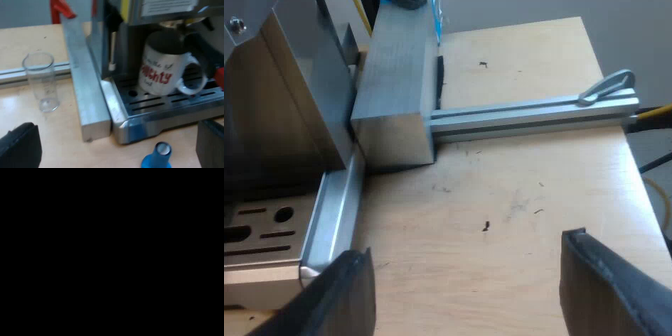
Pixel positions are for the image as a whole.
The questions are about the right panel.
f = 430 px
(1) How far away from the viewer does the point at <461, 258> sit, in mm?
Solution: 418 millimetres
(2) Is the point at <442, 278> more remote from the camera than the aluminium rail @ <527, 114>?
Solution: no
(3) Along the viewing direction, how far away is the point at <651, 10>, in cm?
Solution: 124.5 centimetres
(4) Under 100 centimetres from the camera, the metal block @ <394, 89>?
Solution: yes
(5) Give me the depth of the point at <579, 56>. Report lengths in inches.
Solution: 24.6 inches
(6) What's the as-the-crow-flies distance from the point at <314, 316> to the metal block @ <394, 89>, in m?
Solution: 0.430 metres
